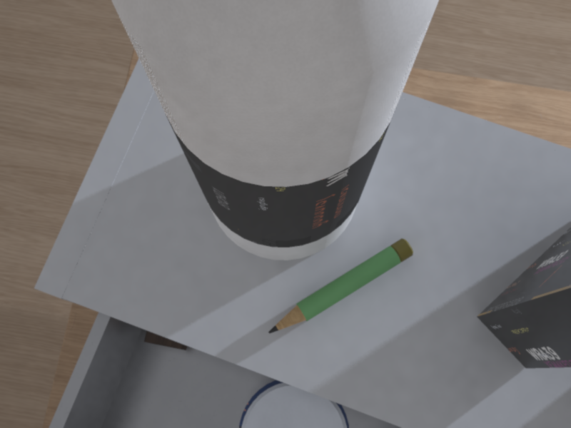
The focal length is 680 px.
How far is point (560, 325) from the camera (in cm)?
28.5
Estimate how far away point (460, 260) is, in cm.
38.4
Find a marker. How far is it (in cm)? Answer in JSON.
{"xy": [346, 284], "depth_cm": 37.0}
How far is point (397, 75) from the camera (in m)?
0.180
